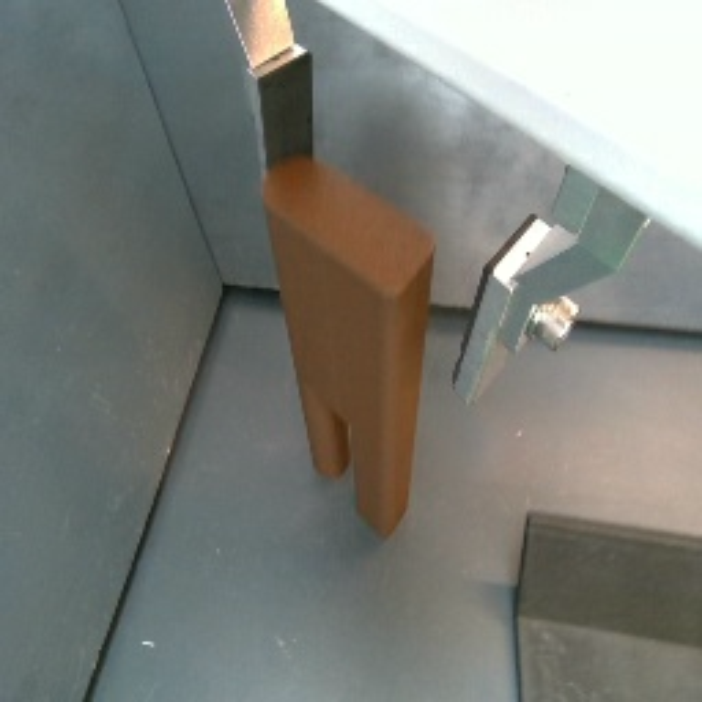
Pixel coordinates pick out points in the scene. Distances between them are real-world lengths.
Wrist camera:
Tell me the distance between the spot at (316, 239) and the spot at (514, 634). Tell me briefly.
Answer: I get 18 cm.
How much distance separates the camera from the spot at (514, 634)? Tell me briefly.
Answer: It's 22 cm away.
distance camera the spot at (316, 239)
Tell me briefly.
Answer: 14 cm or so.
